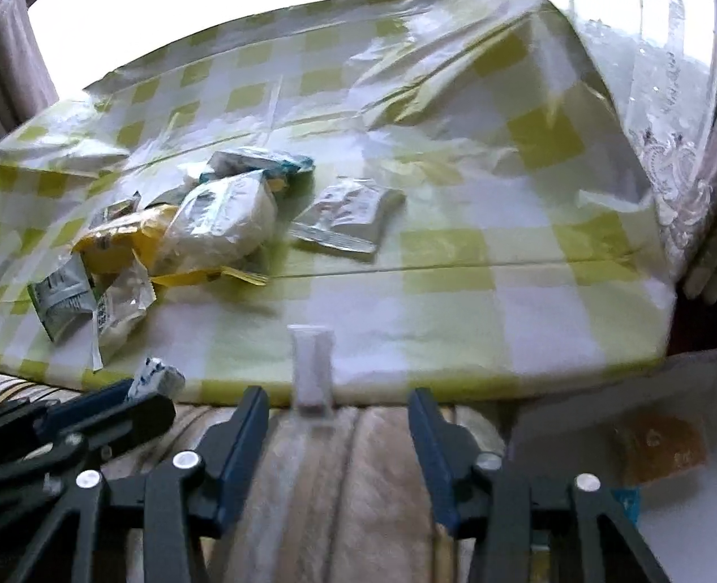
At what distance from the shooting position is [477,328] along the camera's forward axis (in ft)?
0.59

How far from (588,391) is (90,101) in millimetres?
881

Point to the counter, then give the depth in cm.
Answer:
(532, 270), 19.8 cm

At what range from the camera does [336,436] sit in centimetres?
13.6

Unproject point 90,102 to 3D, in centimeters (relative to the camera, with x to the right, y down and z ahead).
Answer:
(-54.1, -40.0, 47.8)

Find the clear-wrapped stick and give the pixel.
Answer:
(313, 369)

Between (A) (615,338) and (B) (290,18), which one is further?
(B) (290,18)

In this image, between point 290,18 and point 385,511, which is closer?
point 385,511

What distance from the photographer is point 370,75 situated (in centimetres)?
38.1

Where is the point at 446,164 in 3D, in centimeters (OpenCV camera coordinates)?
(7.7, -11.0, 28.1)

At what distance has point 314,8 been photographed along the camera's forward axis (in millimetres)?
450

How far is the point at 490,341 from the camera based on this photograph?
17.2cm

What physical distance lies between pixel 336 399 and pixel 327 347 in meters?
0.03

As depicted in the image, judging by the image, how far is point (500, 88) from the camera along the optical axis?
260mm

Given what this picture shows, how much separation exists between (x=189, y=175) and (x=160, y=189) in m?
0.09

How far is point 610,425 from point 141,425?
32.5 centimetres

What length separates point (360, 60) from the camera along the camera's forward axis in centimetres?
40.8

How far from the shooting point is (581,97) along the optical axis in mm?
205

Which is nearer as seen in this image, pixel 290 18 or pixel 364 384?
pixel 364 384
